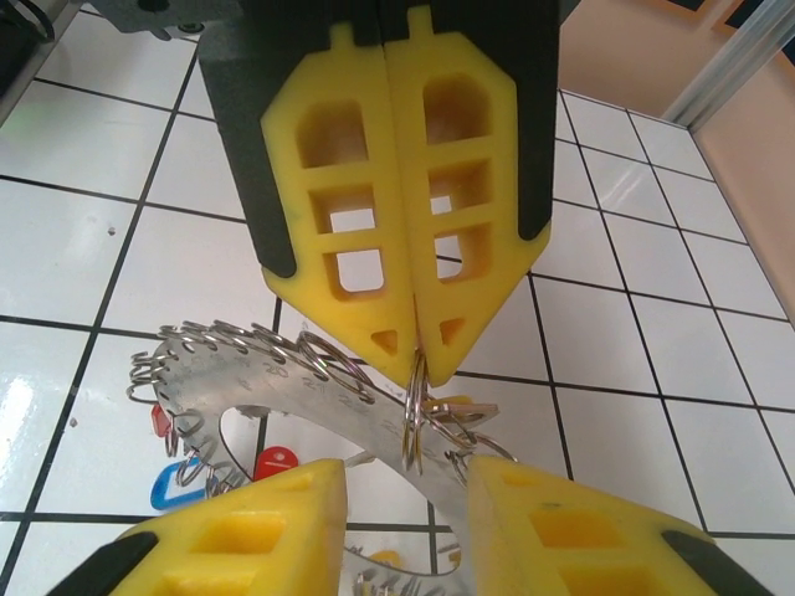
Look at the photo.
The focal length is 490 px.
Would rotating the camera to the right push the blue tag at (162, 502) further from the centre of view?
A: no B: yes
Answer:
B: yes
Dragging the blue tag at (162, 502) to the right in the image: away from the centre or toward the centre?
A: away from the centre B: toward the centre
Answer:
B: toward the centre
